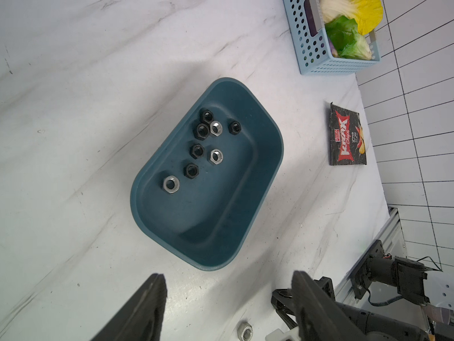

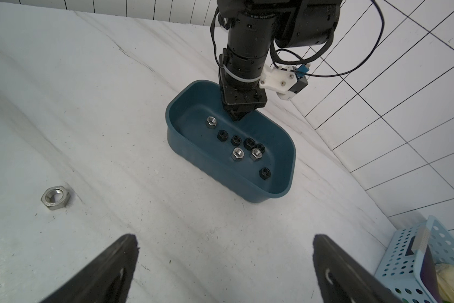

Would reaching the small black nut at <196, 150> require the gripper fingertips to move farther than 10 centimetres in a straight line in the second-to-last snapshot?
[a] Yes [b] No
a

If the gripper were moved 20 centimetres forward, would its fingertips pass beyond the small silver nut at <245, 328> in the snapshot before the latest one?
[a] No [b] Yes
b

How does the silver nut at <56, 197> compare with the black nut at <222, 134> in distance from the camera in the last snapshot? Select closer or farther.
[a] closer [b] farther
a

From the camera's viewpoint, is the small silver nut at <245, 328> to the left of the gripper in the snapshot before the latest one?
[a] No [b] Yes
a

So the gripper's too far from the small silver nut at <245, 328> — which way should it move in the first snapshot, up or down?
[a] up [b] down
b

